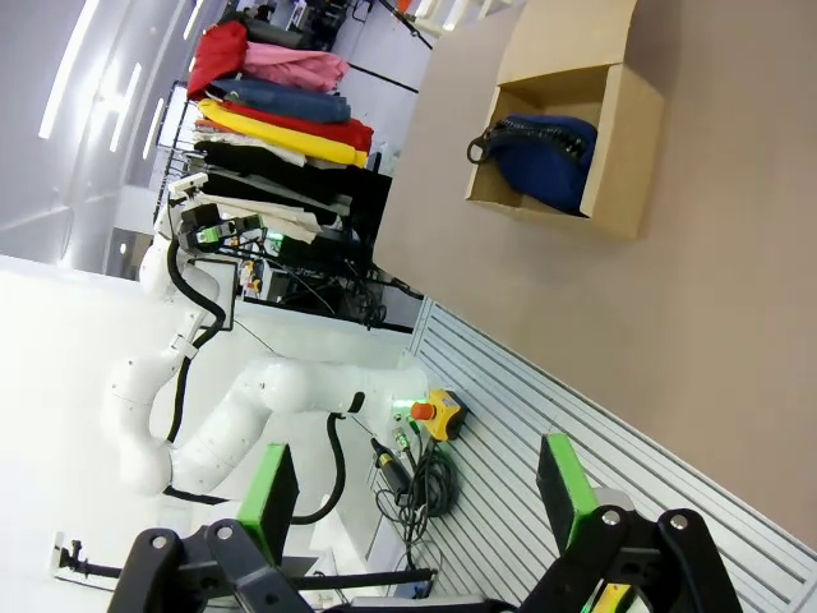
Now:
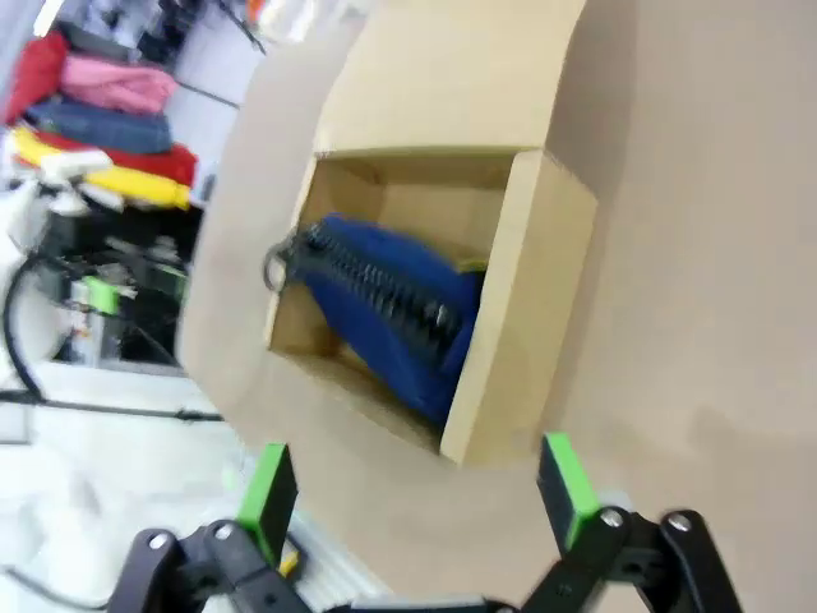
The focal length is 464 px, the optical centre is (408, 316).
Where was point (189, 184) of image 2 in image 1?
[366, 150]
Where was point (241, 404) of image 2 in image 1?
[434, 276]
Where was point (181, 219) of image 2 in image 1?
[358, 181]
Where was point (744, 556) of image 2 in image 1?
[764, 281]
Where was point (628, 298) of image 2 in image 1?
[682, 145]
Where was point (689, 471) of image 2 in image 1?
[723, 232]
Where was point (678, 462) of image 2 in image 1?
[716, 228]
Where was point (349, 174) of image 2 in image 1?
[520, 100]
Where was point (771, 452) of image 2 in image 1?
[767, 214]
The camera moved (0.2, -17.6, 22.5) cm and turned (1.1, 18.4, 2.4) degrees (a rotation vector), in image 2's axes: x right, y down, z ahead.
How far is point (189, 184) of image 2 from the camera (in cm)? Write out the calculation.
Match in image 1: (366, 150)
Lens distortion: too large to triangulate
Estimated depth ≈ 158.4 cm
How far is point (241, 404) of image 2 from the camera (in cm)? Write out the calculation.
Match in image 1: (434, 276)
Lens distortion: too large to triangulate
Estimated depth ≈ 60.7 cm
